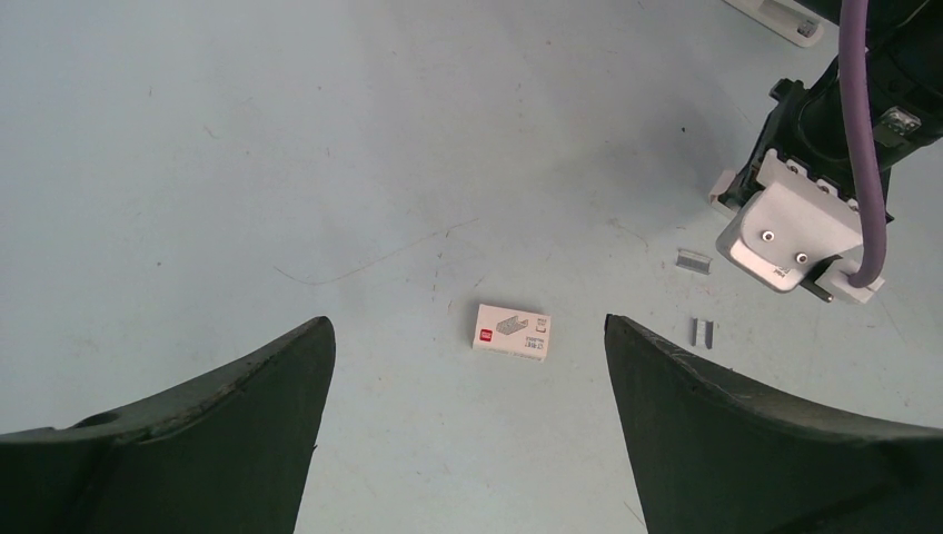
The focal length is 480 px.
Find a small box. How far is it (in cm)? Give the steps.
Pixel: (512, 333)
Edge pixels: (477, 326), (549, 339)
Apparent size = sqrt((549 - 477)**2 + (339 - 326)**2) = 73 px
True size ~ 5.4 cm
Depth = focal length * true size / apparent size = 480 * 5.4 / 73 = 35.5 cm
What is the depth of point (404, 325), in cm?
36.7
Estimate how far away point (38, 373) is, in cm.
35.1
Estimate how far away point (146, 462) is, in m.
0.064
